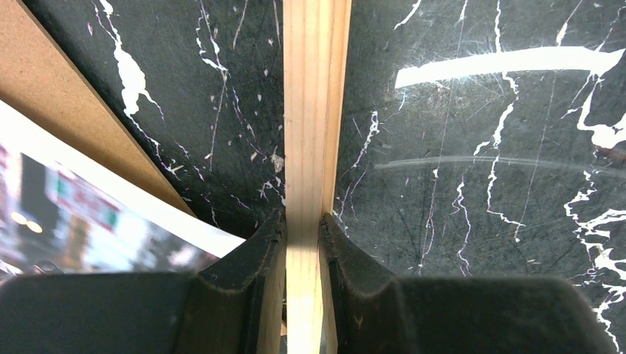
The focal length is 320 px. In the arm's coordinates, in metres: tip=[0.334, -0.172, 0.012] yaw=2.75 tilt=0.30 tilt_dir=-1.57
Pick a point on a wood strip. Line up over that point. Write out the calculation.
Wood strip: at (316, 18)
Where the gripper would land: (302, 217)
Error right in the picture ≈ 0.005 m
Error up in the picture ≈ 0.084 m
Picture right, in the arm's axes = (cos(yaw), sin(yaw)) = (cos(2.75), sin(2.75)) = (-0.924, 0.382)
Picture up, in the arm's axes = (-sin(yaw), cos(yaw)) = (-0.382, -0.924)
Move = error right · picture right + error up · picture up = 0.005 · (-0.924, 0.382) + 0.084 · (-0.382, -0.924) = (-0.037, -0.076) m
New position = tip + move = (0.334, -0.172) + (-0.037, -0.076) = (0.297, -0.248) m
Length of the move = √((-0.037)² + (-0.076)²) = 0.085 m
Lined up before the move (within 0.02 m)? 0.085 ≥ 0.02, so no
